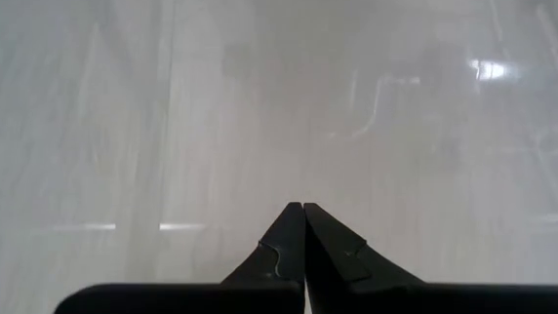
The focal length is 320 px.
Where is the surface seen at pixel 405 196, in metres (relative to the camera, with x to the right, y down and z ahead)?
(0.103, 0.032, 0.261)

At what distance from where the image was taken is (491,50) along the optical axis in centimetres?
33.4

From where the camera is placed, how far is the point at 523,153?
295mm

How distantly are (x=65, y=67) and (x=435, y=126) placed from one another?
31.9 cm

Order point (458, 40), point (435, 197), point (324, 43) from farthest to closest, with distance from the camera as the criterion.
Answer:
point (458, 40)
point (324, 43)
point (435, 197)

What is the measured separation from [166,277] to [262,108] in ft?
0.487

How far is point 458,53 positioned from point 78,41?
0.355 m

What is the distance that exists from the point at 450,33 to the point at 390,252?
23.6 cm

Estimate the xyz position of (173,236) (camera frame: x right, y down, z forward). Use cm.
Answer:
(-7.5, 5.6, 22.1)

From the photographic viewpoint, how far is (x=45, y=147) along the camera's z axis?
22.7 centimetres

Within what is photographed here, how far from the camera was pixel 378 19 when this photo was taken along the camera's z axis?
32.4 cm

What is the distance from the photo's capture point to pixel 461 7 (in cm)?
34.9

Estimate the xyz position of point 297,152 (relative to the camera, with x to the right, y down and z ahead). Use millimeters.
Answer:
(14, -3, 259)

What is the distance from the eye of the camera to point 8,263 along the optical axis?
7.81 inches

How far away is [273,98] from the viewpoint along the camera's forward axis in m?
0.273

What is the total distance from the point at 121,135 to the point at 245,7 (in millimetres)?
165

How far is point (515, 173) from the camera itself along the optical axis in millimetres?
287

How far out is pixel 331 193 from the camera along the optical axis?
0.252 m

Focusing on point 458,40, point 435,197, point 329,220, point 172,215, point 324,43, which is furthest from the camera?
point 458,40

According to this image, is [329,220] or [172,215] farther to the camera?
[172,215]

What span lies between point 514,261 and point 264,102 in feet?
0.785

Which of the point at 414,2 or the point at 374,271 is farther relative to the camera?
the point at 414,2
